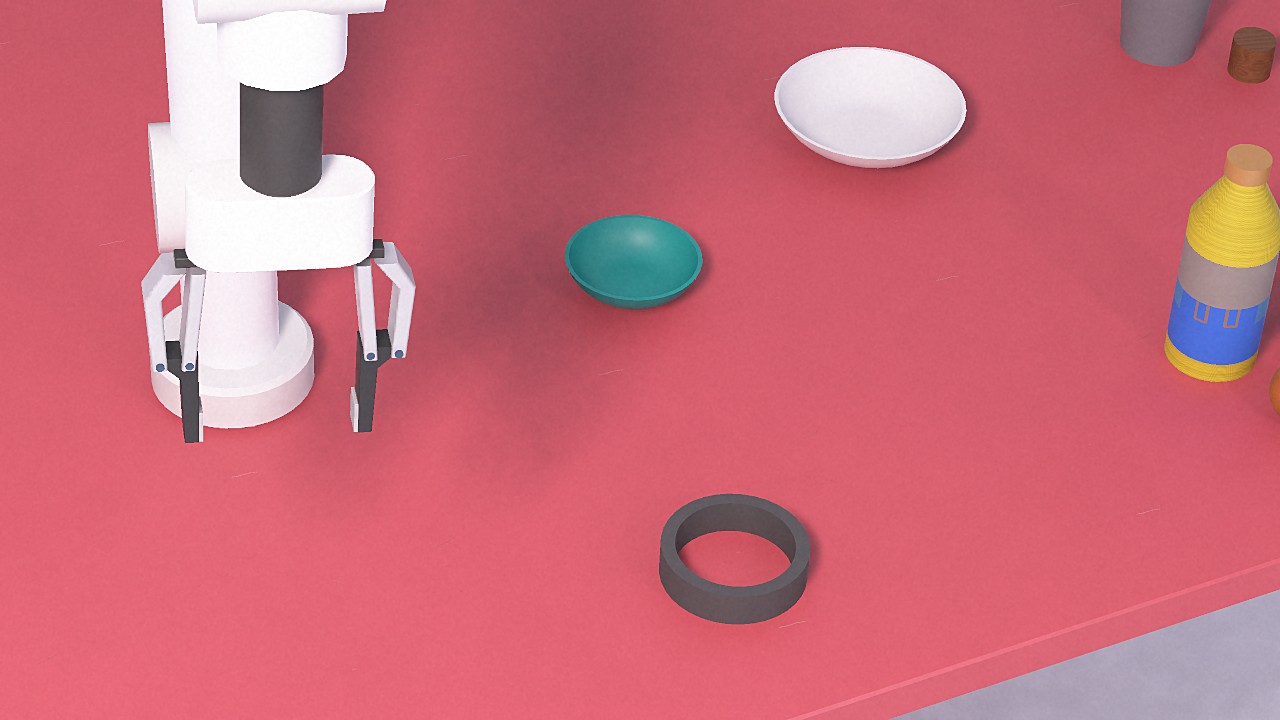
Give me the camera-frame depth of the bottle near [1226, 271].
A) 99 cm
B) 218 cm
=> B) 218 cm
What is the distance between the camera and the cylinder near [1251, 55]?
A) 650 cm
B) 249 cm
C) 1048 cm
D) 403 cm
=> B) 249 cm
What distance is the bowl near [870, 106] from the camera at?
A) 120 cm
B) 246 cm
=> B) 246 cm
